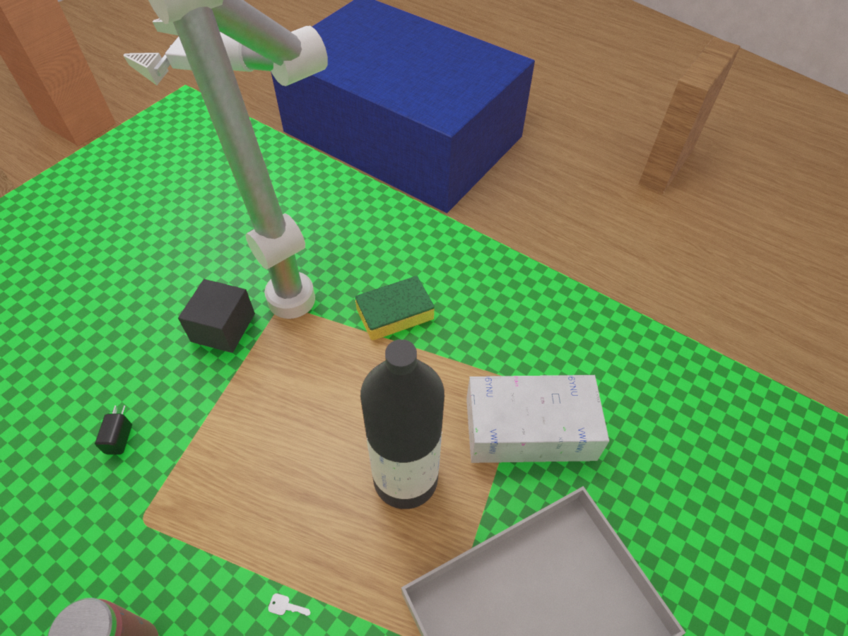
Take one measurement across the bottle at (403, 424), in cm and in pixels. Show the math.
Real size ≈ 8.0 cm
Opposite edges: (364, 424), (442, 424)
Size in pixels = 442 − 364 = 78 px
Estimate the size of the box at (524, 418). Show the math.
Real size ≈ 18.0 cm
Opposite edges: (468, 419), (604, 417)
Size in pixels = √((604 − 468)² + (419 − 417)²) = 136 px
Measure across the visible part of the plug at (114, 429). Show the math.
Real size ≈ 5.4 cm
Opposite edges: (107, 453), (119, 414)
Size in pixels = √((119 − 107)² + (453 − 414)²) = 41 px
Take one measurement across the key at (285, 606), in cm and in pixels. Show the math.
Real size ≈ 4.8 cm
Opposite edges: (271, 602), (309, 614)
Size in pixels = √((309 − 271)² + (614 − 602)²) = 40 px
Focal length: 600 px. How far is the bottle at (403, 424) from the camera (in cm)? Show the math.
Depth = focal length × real size / size in pixels = 600 × 8.0 / 78 = 61.5 cm
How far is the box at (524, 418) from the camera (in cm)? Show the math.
Depth = focal length × real size / size in pixels = 600 × 18.0 / 136 = 79.4 cm
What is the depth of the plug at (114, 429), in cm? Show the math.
Depth = focal length × real size / size in pixels = 600 × 5.4 / 41 = 79.0 cm
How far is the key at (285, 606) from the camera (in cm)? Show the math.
Depth = focal length × real size / size in pixels = 600 × 4.8 / 40 = 72.0 cm
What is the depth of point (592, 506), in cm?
76.4
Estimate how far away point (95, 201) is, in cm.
112.2
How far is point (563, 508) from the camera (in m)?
0.789
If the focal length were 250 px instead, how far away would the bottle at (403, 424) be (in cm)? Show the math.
Depth = focal length × real size / size in pixels = 250 × 8.0 / 78 = 25.6 cm
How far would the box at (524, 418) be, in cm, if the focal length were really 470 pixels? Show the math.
Depth = focal length × real size / size in pixels = 470 × 18.0 / 136 = 62.2 cm
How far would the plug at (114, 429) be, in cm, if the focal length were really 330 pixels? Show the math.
Depth = focal length × real size / size in pixels = 330 × 5.4 / 41 = 43.5 cm
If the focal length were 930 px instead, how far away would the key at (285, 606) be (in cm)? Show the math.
Depth = focal length × real size / size in pixels = 930 × 4.8 / 40 = 111.6 cm
